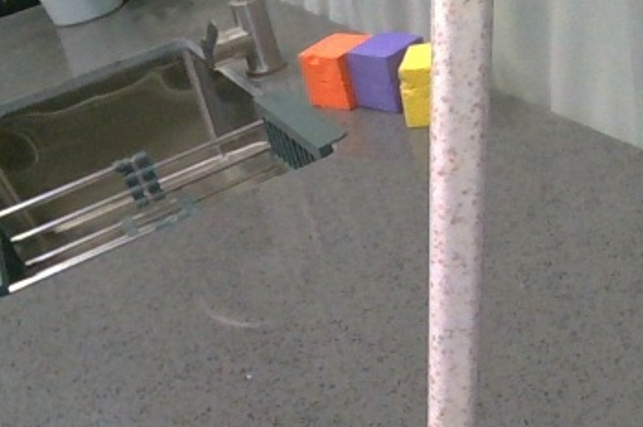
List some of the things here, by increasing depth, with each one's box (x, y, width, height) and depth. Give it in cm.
1. yellow cube: [398, 42, 33, 85]; 67.2 cm
2. purple cube: [346, 33, 76, 79]; 71.9 cm
3. orange cube: [298, 33, 72, 77]; 75.2 cm

